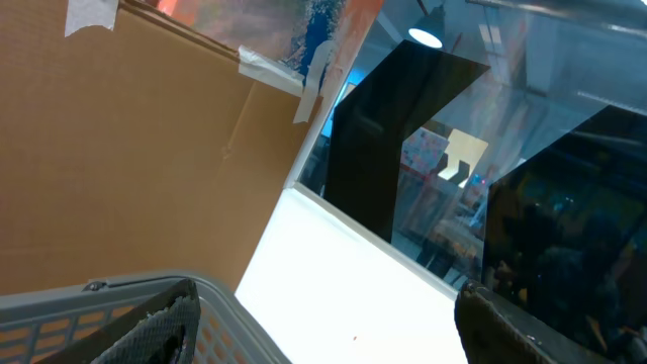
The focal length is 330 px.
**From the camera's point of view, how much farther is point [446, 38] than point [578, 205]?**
About 126 mm

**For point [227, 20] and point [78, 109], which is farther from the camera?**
Point [227, 20]

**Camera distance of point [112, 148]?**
About 475 mm

